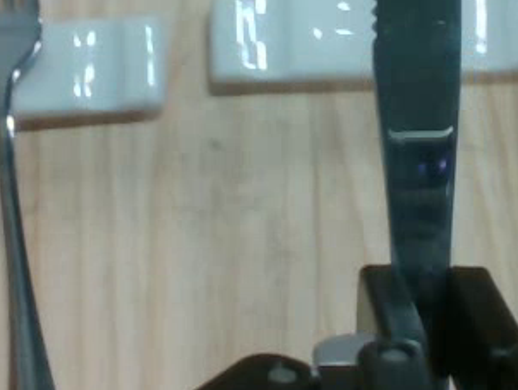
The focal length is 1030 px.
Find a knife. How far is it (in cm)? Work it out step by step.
Pixel: (417, 19)
Edges: (374, 27), (460, 27)
Apparent span = 460 - 374 = 86 px
Actual span ~ 1.4 cm
Depth = focal length * actual span / apparent span = 1030 * 1.4 / 86 = 16.8 cm
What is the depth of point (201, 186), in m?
0.340
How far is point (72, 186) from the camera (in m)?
0.344
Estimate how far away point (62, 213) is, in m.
0.342
